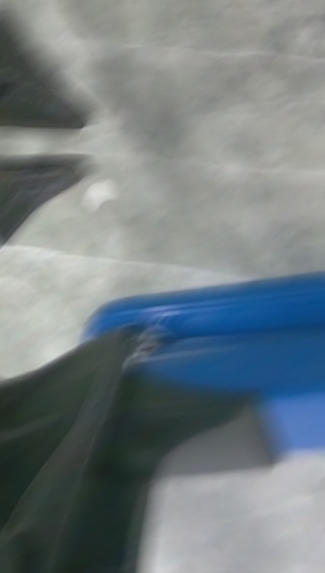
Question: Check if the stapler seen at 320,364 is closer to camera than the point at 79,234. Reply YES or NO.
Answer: YES.

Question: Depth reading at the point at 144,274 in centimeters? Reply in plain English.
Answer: The range from the camera to the point at 144,274 is 20.4 cm.

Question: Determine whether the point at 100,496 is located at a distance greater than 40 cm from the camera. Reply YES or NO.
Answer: NO.

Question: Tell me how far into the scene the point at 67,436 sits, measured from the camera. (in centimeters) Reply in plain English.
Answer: The camera sees the point at 67,436 at a depth of 15.5 cm.

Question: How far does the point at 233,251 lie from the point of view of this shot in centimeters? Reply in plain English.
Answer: The z-distance from the camera to the point at 233,251 is 19.0 cm.

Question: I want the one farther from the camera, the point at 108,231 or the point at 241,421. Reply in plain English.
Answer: Comparing how far the point at 108,231 and the point at 241,421 are from the camera, the farther is the point at 108,231.

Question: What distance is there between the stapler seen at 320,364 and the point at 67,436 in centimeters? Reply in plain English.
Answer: Going straight from the stapler seen at 320,364 to the point at 67,436 covers 6.8 cm.

